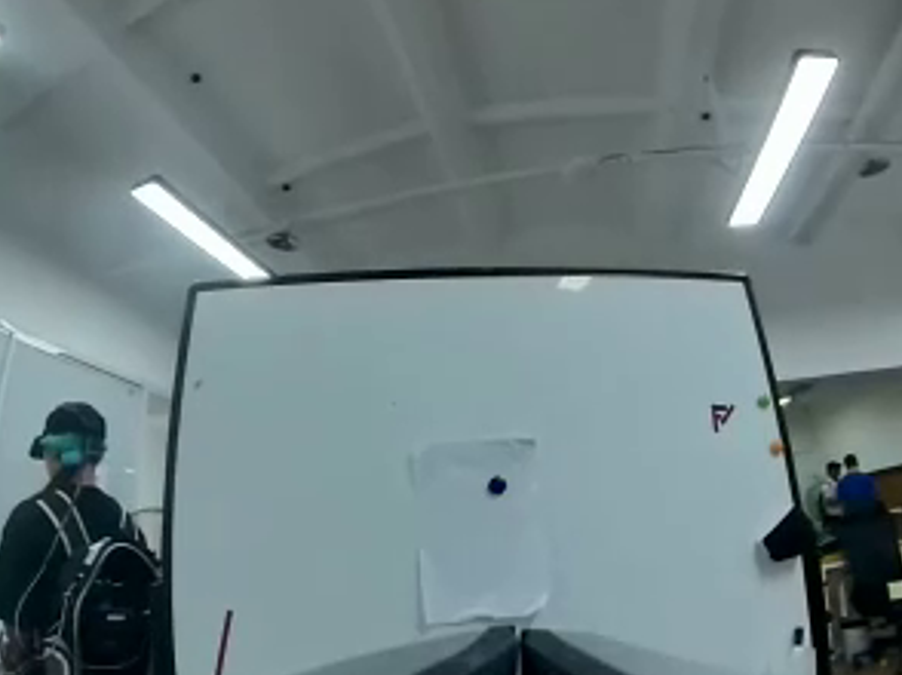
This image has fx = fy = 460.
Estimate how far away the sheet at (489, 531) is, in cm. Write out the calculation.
True size ≈ 22.5 cm
Endpoints: (415, 535), (543, 529)
Apparent size = √((543 - 415)² + (535 - 529)²) = 128 px
Depth = focal length × true size / apparent size = 460 × 22.5 / 128 = 80.9 cm
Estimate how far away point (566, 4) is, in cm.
218.6
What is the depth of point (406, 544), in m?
0.769
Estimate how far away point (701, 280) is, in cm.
100.5
